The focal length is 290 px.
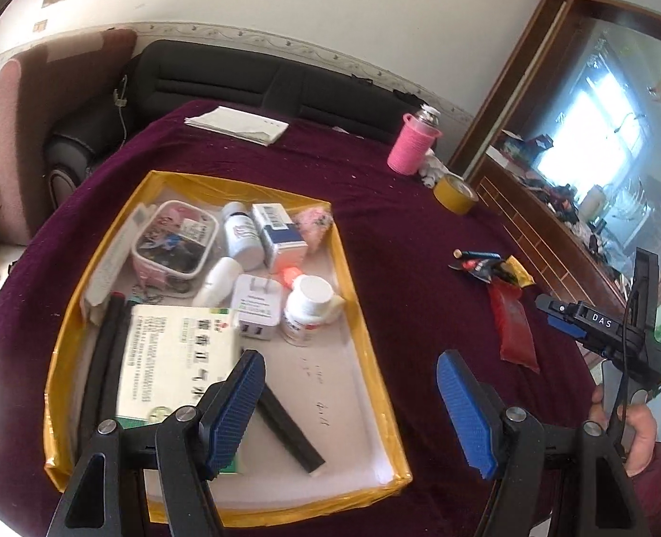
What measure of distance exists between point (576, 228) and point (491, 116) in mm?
965

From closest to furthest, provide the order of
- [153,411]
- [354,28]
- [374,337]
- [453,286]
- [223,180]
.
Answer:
[153,411], [374,337], [223,180], [453,286], [354,28]

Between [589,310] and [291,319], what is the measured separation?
25.9 centimetres

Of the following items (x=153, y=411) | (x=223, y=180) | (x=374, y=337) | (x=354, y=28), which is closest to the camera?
(x=153, y=411)

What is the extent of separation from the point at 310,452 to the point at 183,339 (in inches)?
4.16

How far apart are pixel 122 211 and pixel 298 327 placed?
0.192 meters

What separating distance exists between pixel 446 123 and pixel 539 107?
2.271ft

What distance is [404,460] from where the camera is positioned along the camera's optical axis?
0.492ft

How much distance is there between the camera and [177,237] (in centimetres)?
23.2

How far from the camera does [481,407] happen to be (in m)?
0.072

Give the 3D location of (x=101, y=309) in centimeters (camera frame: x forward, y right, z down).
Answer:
(16.3, -16.7, 2.7)

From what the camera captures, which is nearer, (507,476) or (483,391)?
(507,476)

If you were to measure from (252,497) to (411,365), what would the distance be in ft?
0.614

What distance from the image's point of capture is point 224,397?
0.264 ft

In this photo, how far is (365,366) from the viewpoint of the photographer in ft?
0.697

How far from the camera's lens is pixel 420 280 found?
37.3 centimetres

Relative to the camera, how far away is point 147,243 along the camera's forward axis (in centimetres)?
20.9

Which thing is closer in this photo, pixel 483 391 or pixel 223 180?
pixel 483 391

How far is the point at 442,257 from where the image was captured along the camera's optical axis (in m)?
0.447

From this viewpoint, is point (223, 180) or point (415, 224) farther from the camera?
point (415, 224)

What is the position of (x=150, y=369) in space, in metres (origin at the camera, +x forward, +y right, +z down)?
(0.130, -0.098, 0.053)

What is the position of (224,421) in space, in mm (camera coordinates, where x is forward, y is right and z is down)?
(72, -31, 44)

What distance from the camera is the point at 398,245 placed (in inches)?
16.48
